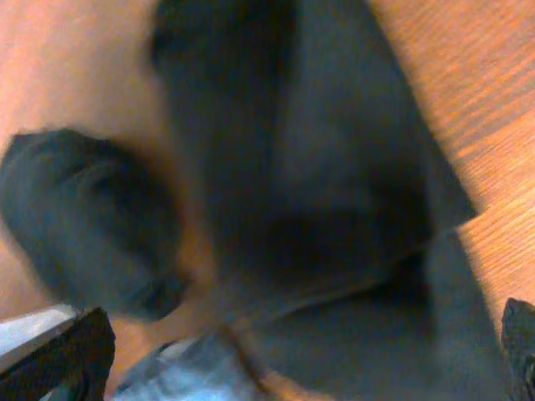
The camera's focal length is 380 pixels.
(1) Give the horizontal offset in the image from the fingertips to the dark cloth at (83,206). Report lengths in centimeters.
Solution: From here, 11.0 centimetres to the left.
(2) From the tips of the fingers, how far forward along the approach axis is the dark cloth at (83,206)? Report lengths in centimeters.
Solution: 10.4 centimetres forward.
